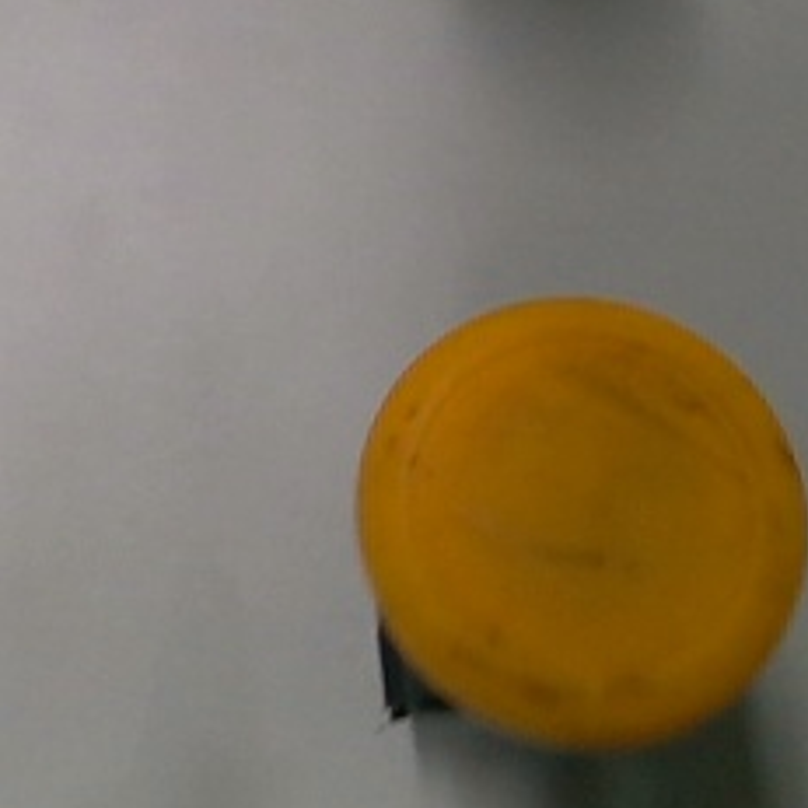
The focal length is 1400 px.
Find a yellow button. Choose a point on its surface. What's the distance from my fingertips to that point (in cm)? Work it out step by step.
Where the fingertips would meet: at (330, 532), depth ≈ 10.0 cm
Yellow button: at (582, 484), depth ≈ 11.9 cm
Ahead = object depth - fingertip depth = 11.9 - 10.0 = 1.9 cm
Right of the fingertips ≈ 2.3 cm
Down from the fingertips ≈ 0.0 cm
Total distance = sqrt(ahead^2 + right^2 + down^2) = sqrt(1.9^2 + 2.3^2 + 0.0^2) = 3.0 cm
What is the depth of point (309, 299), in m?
0.210
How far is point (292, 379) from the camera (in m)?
0.205
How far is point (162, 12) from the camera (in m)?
0.232
